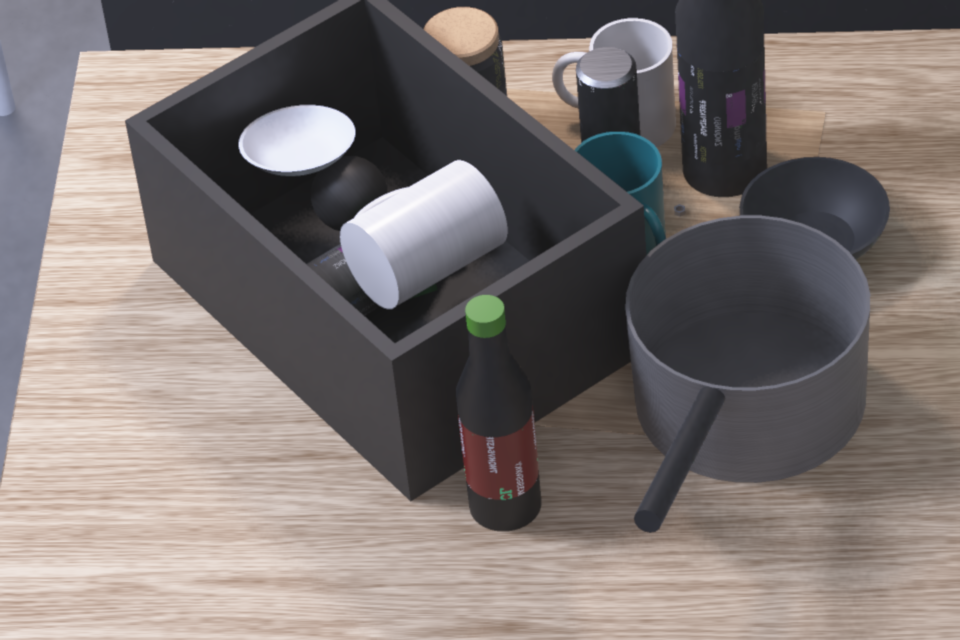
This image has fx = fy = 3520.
the pot @ column 746, row 335 z distance from camera	9.9 ft.
the surface at column 619, row 226 observed depth	9.4 ft.
distance the bottle @ column 497, row 425 to the ball @ column 346, row 190	1.1 ft.
camera-to-bowl @ column 822, row 199 distance	10.2 ft.
estimated depth of the bottle @ column 497, row 425	9.1 ft.
